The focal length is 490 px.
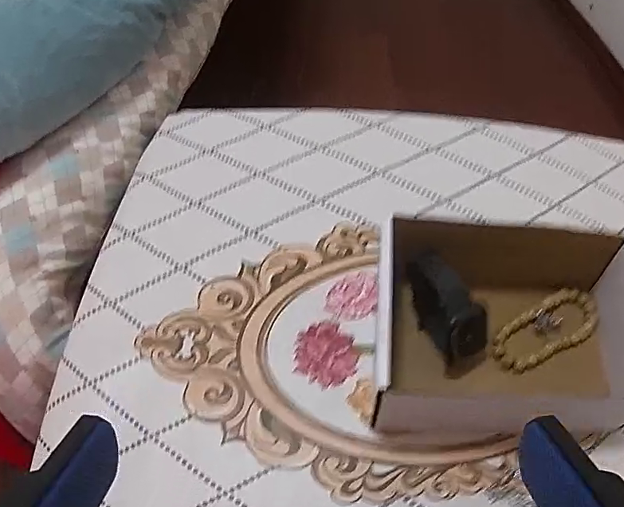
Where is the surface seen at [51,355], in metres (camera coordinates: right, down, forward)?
(-0.215, 0.082, 0.356)

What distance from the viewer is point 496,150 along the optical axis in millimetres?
442

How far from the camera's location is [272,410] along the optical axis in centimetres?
30.2

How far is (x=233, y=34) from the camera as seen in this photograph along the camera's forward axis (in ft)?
4.80

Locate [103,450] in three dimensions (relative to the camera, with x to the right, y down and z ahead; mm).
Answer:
(-47, 44, 96)

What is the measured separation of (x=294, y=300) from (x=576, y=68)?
1.47m

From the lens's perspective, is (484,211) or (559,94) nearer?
(484,211)

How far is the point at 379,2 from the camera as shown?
1592 mm

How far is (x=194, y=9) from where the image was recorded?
66.5 centimetres

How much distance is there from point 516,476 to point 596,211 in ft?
0.84

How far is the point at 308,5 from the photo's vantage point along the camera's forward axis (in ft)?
5.20

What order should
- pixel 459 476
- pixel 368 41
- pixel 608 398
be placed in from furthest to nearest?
1. pixel 368 41
2. pixel 459 476
3. pixel 608 398

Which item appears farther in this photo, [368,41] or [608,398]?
[368,41]

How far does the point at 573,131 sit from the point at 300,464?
1214mm

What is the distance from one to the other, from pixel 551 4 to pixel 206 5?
64.16 inches

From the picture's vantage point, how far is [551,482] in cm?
8.6

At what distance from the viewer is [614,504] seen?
2.62 inches

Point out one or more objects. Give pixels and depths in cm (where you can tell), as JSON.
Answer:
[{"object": "table", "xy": [280, 182], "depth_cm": 42.4}, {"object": "black watch", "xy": [444, 313], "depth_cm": 28.7}, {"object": "beige bead bracelet", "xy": [547, 329]}]
